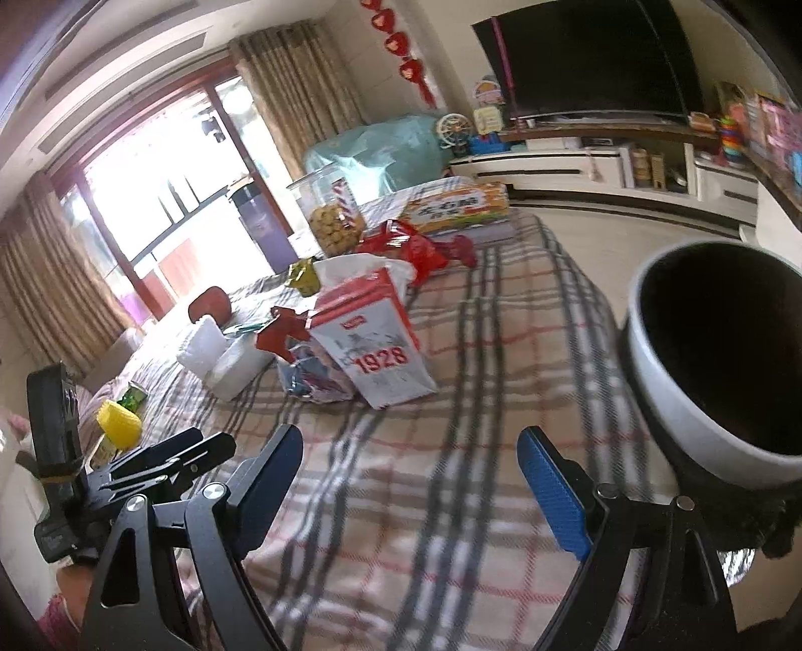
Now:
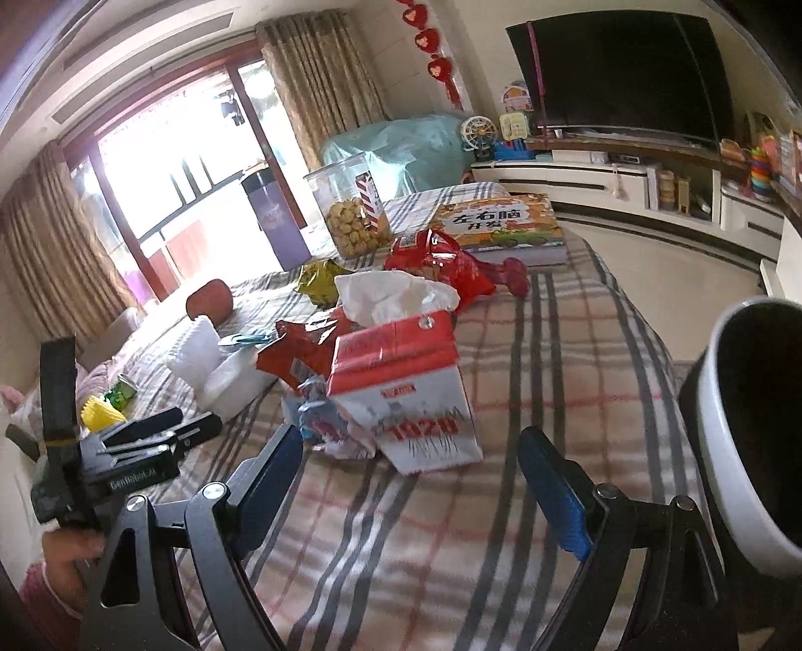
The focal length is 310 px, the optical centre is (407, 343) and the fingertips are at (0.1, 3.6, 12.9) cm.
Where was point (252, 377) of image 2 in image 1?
[253, 357]
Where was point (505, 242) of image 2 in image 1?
[460, 225]
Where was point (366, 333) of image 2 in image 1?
[332, 290]
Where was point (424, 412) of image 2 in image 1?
[378, 343]
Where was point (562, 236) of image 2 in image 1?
[511, 214]
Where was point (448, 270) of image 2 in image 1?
[405, 249]
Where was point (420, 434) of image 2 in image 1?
[380, 366]
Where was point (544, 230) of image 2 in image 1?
[496, 211]
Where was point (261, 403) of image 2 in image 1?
[262, 378]
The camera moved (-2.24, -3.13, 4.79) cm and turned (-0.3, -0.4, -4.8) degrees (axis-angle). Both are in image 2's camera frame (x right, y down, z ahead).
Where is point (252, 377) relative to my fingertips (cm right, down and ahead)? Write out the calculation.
Same point in image 1: (253, 357)
Lens distortion: too large to triangulate
Estimated depth ≈ 24.7 cm
Right of the camera ≈ -13.6 cm
Down from the camera ≈ 3.0 cm
Offset = (right, down, depth) - fingertips = (-13.6, 3.0, 24.7) - (0.1, 3.6, 12.9) = (-13.7, -0.6, 11.8) cm
If I closed now, would that point be between the fingertips? no
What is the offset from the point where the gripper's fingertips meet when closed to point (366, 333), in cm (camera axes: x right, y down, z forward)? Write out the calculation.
Same point in image 1: (332, 290)
Lens distortion: small
Corrected for the turn = (332, 290) rotated by (0.3, 0.4, 4.8) degrees = (339, 282)
Parallax in y = 282 - 333 = -51 px
Pixels from centre = 282 - 343 = -61 px
Depth = (focal length · move down - pixels from centre · move ahead) / parallax = (310 · (-3.13) - (-61) · 4.79) / (-51) = (-970.3 - (-292.19)) / (-51) = -678.11 / (-51) = 13.3 cm
Right of the camera = (x - centre x) · depth / focal length = (366 - 407) · 13.3 / 310 = -1.8 cm
Down from the camera = (y - centre y) · depth / focal length = (333 - 343) · 13.3 / 310 = -0.4 cm
Offset = (right, down, depth) - fingertips = (-1.8, -0.4, 13.3) - (0.1, 3.6, 12.9) = (-1.9, -4.0, 0.4) cm
If I closed now, would that point be between the fingertips? no
